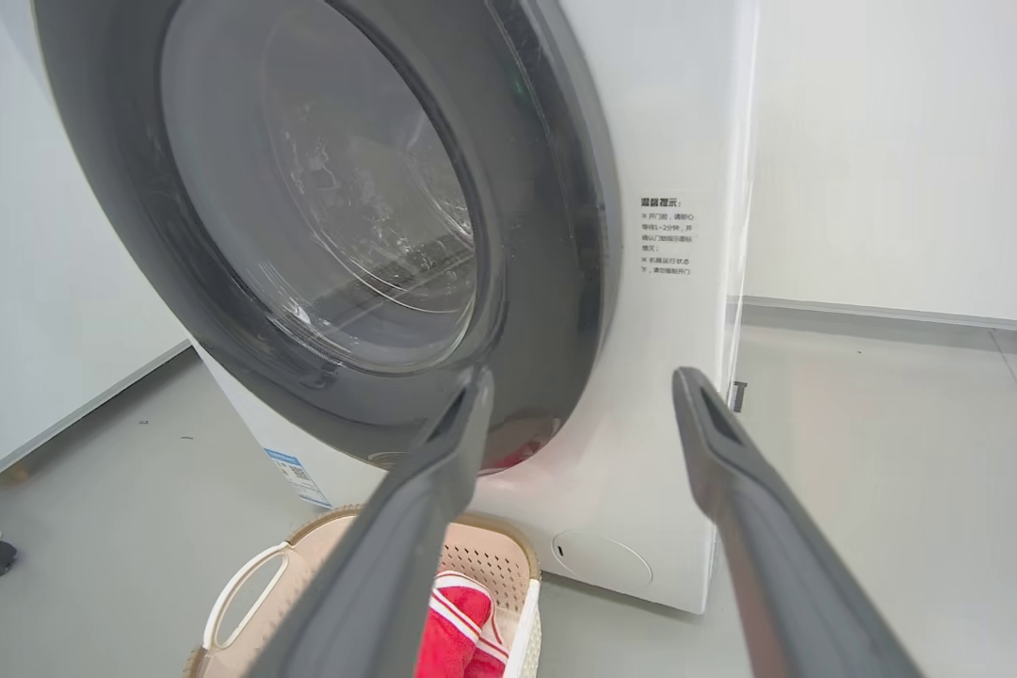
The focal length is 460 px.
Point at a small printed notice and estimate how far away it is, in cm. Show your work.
Location: (666, 219)
Edge pixels: (664, 277), (669, 197)
Span in the image = √((669 - 664)² + (277 - 197)²) = 80 px
True span ≈ 4.5 cm
Distance = focal length × true span / span in the image = 460 × 4.5 / 80 = 25.9 cm
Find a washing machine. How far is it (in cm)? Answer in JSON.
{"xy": [395, 222], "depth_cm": 38.0}
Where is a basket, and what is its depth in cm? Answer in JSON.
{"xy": [486, 549], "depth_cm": 49.0}
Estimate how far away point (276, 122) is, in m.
0.36
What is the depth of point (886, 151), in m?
0.68
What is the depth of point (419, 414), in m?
0.39
